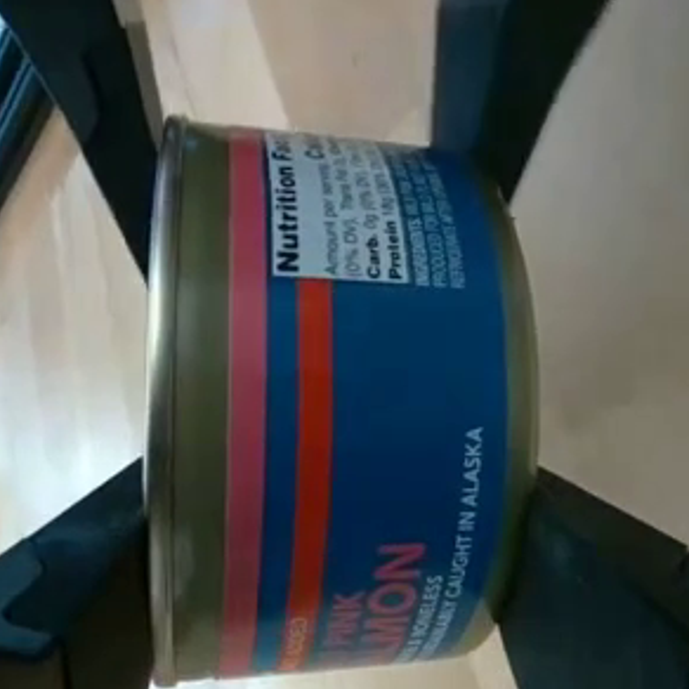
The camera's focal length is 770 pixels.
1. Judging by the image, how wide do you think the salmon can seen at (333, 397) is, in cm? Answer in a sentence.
To fit around the salmon can seen at (333, 397), the fingers should spread 4.3 cm.
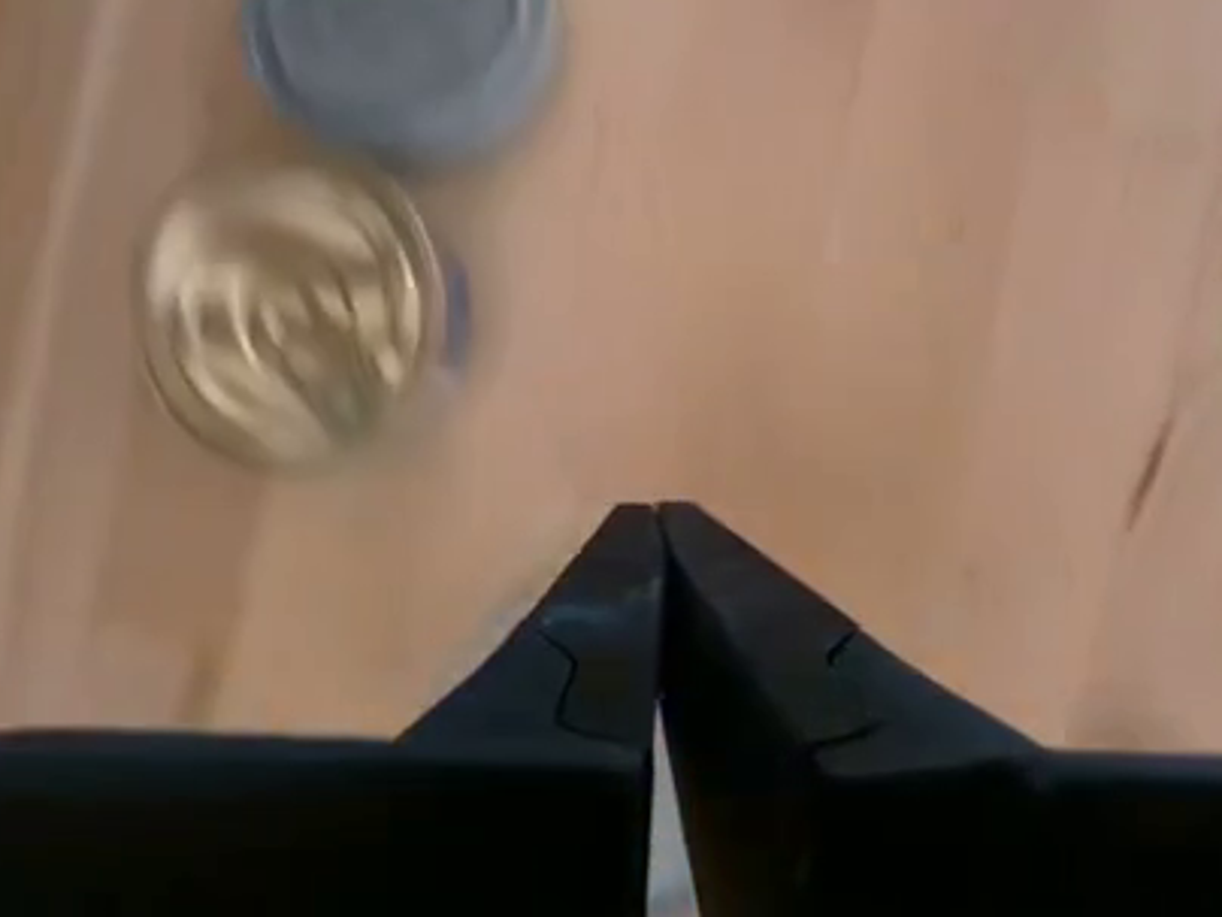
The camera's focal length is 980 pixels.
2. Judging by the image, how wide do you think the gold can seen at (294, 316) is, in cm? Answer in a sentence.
To fit around the gold can seen at (294, 316), the fingers should spread 7.9 cm.
